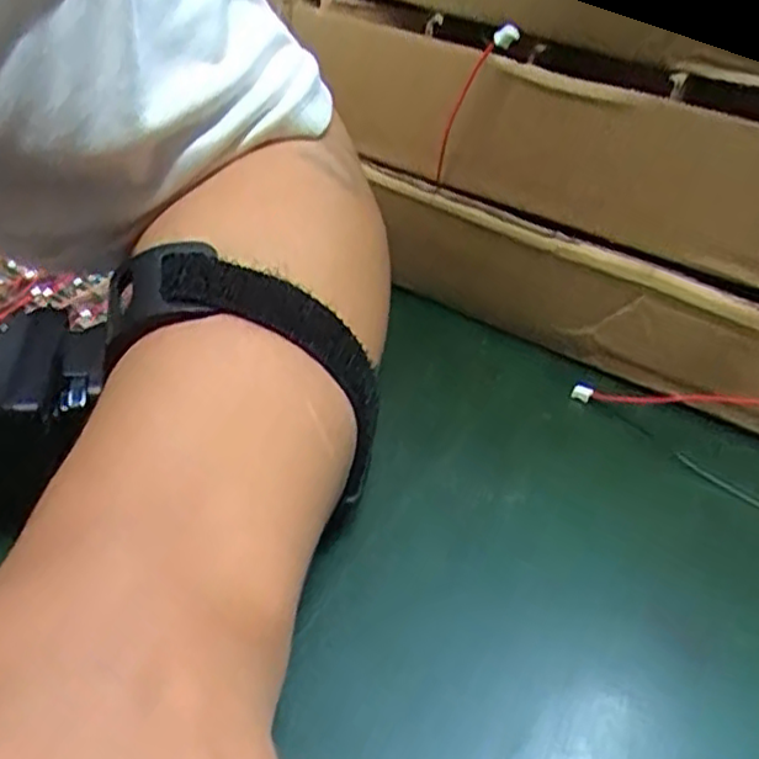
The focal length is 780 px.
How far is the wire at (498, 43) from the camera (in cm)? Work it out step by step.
Edge pixels: (517, 26), (435, 174)
Real span ≈ 6.2 cm
Apparent span = sqrt((517 - 435)^2 + (174 - 26)^2) = 169 px
Depth = focal length * real span / apparent span = 780 * 6.2 / 169 = 28.6 cm
